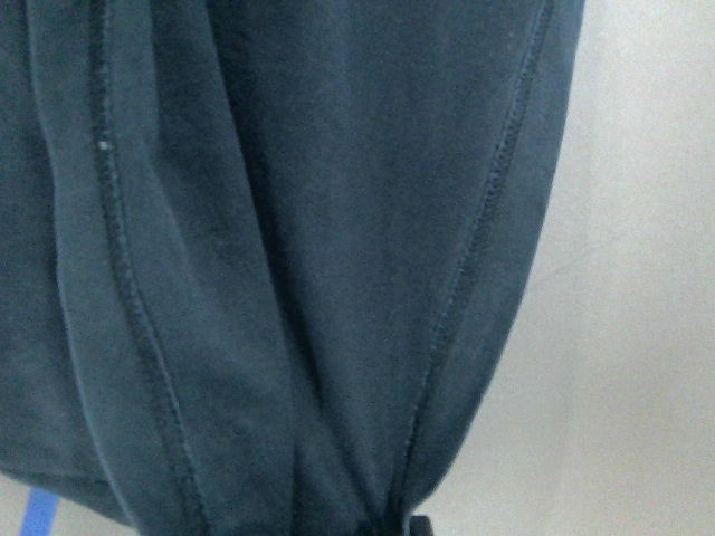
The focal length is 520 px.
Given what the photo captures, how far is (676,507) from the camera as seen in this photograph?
0.716 ft

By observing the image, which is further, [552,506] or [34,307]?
[552,506]

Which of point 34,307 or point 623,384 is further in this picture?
point 623,384

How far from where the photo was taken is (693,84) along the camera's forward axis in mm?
205

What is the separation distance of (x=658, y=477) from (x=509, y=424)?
72 mm

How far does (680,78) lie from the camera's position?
0.670ft

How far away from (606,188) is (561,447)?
0.346 feet

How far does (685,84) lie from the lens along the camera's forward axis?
0.205 m

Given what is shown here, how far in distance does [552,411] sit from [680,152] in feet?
0.381

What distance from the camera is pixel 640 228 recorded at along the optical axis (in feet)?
0.678

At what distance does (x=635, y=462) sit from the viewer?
0.214 meters

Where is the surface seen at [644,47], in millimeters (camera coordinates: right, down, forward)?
(111, -86, 201)

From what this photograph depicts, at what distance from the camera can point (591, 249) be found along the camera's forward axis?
205mm

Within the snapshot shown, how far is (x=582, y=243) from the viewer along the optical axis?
0.670 ft

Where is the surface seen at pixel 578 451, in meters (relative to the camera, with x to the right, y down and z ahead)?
(0.089, 0.075, 0.210)

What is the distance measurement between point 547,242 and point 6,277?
0.625ft

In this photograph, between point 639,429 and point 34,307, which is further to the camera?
point 639,429

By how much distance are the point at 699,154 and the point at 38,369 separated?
25.8 cm

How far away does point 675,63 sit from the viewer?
203mm

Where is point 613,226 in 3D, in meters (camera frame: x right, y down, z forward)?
(0.101, -0.016, 0.205)

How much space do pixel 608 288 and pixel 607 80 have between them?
0.267 feet
